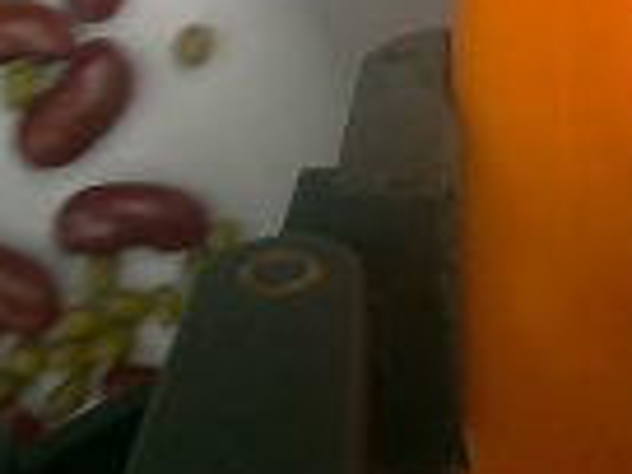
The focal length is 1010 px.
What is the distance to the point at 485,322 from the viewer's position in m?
0.078

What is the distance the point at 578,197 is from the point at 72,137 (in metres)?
0.071

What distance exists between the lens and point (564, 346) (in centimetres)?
7.7

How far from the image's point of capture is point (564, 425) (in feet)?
0.254

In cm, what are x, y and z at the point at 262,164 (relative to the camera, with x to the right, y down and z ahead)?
(-0.6, -0.9, 13.1)

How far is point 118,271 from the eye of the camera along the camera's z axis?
0.129 meters

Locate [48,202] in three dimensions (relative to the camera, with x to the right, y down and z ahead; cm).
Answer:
(-3.1, -0.5, 12.8)

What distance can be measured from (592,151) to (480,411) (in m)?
0.022

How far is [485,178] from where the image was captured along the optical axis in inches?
3.02

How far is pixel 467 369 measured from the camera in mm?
79

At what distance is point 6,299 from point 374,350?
0.068 metres

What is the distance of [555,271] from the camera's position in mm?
76

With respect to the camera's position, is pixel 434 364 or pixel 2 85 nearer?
pixel 434 364

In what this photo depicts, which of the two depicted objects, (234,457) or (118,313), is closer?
(234,457)

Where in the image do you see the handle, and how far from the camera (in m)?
(569, 34), 0.073 m

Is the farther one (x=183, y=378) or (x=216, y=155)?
(x=216, y=155)

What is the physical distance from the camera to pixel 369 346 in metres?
0.066

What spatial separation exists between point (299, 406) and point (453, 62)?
0.109 ft
